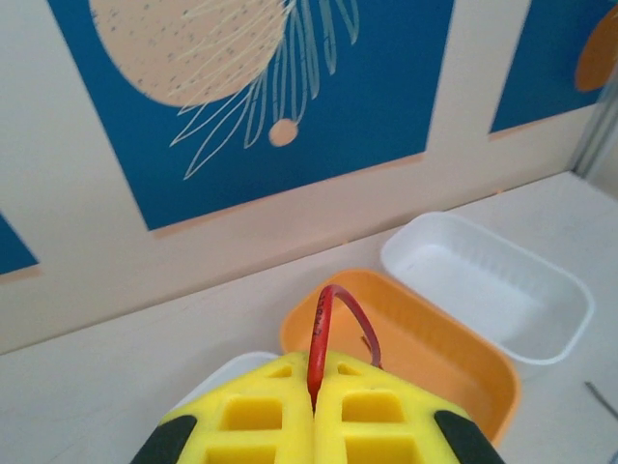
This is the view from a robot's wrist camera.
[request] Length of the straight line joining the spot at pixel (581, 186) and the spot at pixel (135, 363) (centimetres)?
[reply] 81.7 cm.
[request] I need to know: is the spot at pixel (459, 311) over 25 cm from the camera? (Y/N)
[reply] Y.
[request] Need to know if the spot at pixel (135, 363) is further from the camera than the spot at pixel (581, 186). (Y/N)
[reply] N.
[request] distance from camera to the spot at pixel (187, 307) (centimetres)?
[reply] 54.1 cm.
